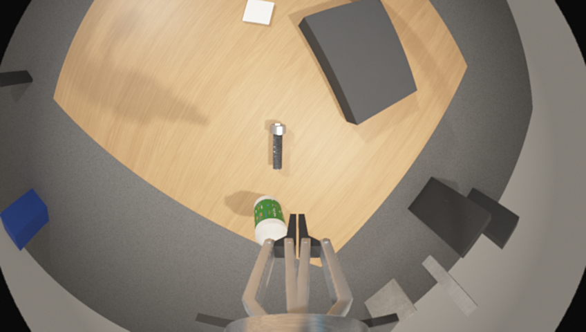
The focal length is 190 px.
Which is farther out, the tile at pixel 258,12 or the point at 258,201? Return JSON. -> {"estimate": "point at 258,201"}
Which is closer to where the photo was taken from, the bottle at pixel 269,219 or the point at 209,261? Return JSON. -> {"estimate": "bottle at pixel 269,219"}
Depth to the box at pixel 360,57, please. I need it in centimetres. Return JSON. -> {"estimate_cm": 30.7}
